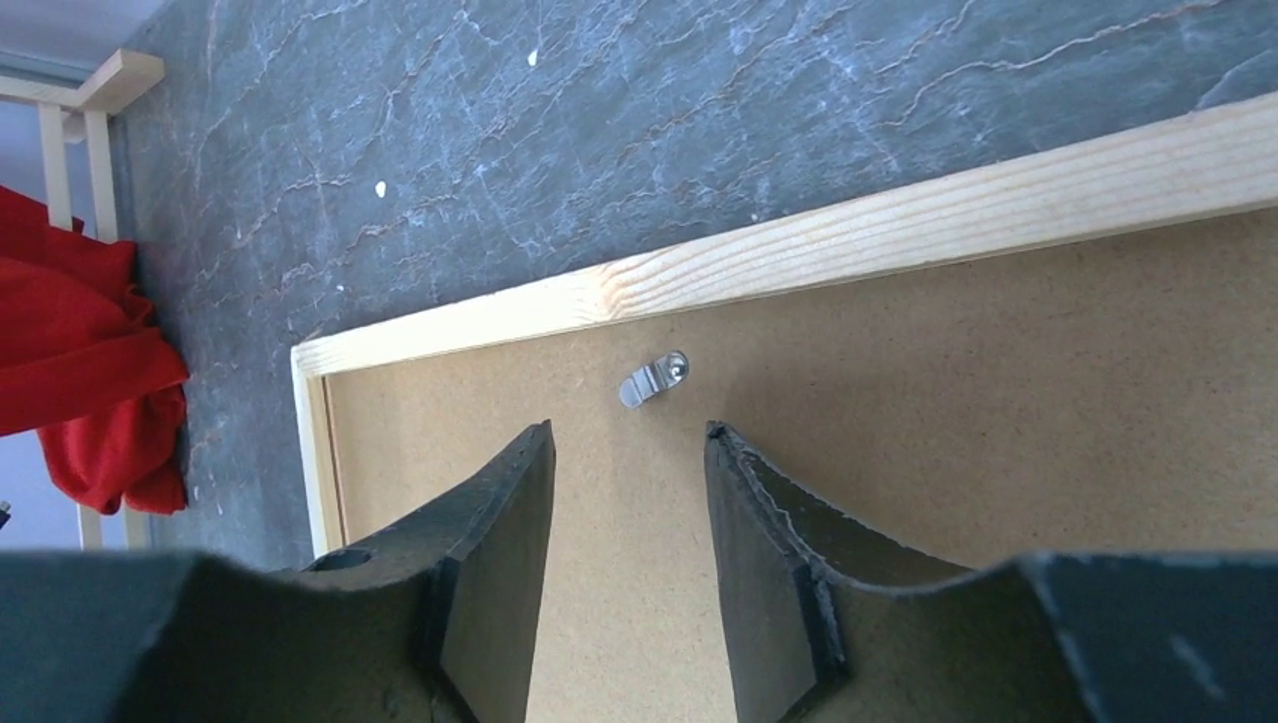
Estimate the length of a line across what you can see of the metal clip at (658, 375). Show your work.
Actual span ≈ 2.1 cm
Edge pixels: (619, 398), (686, 359)
Span in pixels = √((686 - 619)² + (398 - 359)²) = 78 px
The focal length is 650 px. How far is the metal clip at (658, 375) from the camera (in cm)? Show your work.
Depth = focal length × actual span / span in pixels = 650 × 2.1 / 78 = 17.5 cm
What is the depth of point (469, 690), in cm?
7.0
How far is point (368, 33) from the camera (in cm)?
25.8
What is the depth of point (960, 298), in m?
0.125
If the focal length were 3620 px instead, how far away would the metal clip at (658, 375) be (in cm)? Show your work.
Depth = focal length × actual span / span in pixels = 3620 × 2.1 / 78 = 97.5 cm
